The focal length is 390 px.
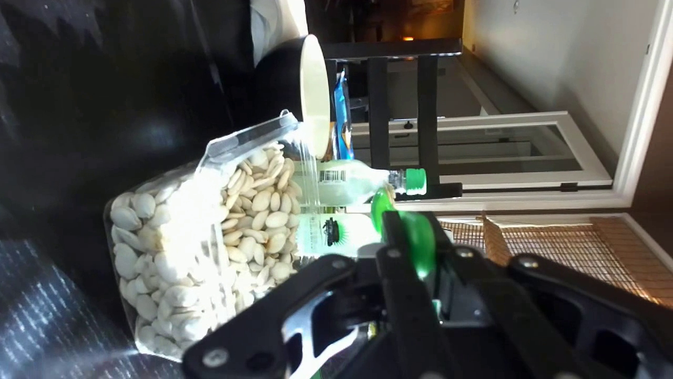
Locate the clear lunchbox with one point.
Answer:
(252, 135)

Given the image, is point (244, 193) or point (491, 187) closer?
point (244, 193)

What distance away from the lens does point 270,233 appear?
28.8 cm

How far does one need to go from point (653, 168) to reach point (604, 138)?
0.451m

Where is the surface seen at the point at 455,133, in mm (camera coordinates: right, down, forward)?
(1004, -509, 3337)

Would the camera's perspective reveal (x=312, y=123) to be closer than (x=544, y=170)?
Yes

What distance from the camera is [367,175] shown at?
15.17 inches

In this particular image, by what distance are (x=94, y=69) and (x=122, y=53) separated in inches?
0.93

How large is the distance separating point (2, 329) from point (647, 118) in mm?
2516

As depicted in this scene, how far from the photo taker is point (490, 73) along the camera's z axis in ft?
15.581

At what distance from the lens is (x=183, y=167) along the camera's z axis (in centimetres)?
25.2

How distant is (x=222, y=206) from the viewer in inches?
9.59

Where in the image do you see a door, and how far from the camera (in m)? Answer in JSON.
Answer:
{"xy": [504, 150], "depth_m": 3.260}

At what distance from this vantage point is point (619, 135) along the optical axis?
2323 mm

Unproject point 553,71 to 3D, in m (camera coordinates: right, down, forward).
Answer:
(1.775, -1.004, 3.203)

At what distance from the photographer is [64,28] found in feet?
0.566

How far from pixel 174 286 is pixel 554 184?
252.7 centimetres

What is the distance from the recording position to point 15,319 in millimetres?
148

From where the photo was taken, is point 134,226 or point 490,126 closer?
point 134,226
